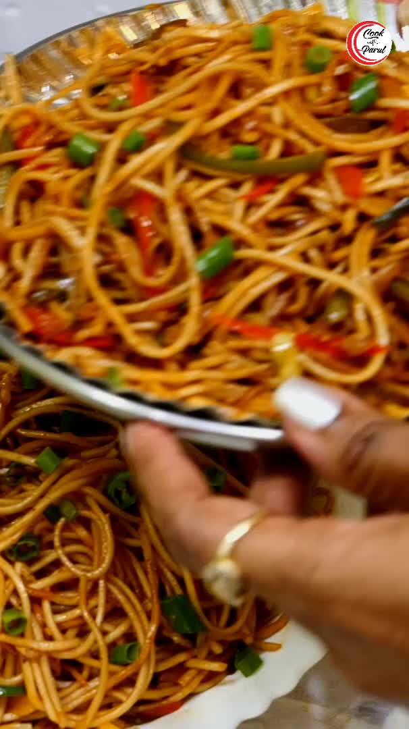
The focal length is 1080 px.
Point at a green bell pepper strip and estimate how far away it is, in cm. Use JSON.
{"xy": [256, 164], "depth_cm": 25.7}
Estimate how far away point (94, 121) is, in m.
0.28
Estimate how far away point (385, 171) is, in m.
0.26
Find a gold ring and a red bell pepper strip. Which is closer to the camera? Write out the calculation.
Gold ring: at (227, 566), depth ≈ 20.6 cm
Red bell pepper strip: at (300, 337), depth ≈ 24.8 cm
Depths: 20.6 < 24.8
Closer: gold ring
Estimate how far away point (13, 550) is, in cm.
31.9
